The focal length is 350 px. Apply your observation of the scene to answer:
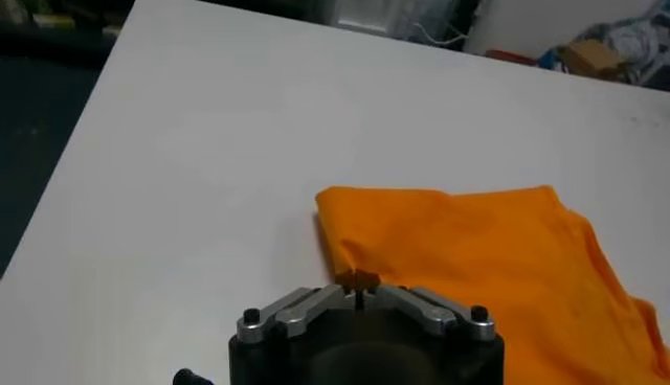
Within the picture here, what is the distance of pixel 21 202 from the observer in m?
1.05

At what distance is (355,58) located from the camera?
51.0cm

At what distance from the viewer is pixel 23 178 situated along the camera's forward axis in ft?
3.63

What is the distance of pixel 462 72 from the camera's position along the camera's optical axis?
57.9cm

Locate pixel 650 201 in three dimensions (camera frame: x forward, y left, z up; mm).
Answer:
(453, -416, -8)

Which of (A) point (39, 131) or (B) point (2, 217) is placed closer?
(B) point (2, 217)

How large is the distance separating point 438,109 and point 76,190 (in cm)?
41.2

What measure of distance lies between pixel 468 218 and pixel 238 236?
0.20 m

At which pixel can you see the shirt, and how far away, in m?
[481,262], 0.285 m

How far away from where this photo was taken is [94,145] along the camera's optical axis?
0.28 meters

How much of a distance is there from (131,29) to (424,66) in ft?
1.36

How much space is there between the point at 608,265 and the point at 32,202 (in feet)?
4.66

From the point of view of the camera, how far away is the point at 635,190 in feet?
1.51

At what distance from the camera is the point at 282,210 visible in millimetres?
282

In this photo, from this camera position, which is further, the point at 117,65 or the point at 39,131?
the point at 39,131

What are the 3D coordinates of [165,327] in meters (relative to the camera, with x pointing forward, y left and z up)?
(0.201, 0.102, -0.078)

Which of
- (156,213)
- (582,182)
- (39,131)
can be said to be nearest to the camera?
(156,213)

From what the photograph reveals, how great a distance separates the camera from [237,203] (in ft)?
0.90
